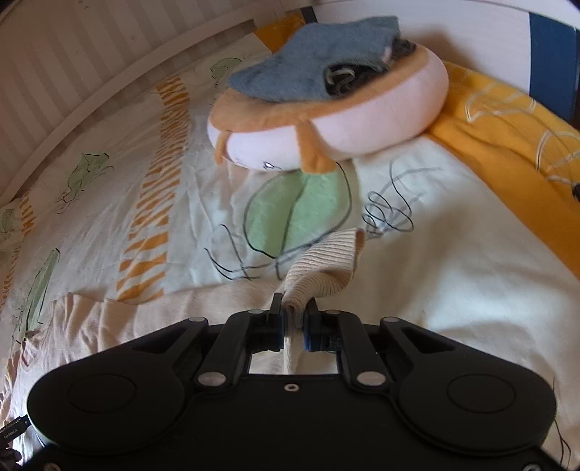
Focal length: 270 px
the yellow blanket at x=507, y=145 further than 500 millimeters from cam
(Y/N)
N.
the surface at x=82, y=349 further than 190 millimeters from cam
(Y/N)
Y.
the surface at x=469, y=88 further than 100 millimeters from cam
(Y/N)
Y.
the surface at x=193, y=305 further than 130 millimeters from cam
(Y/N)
Y.
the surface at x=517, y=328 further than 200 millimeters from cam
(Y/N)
N.
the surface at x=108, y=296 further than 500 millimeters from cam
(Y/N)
N.
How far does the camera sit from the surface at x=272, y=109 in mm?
About 292 millimeters.
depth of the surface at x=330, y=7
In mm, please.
About 546 millimeters.
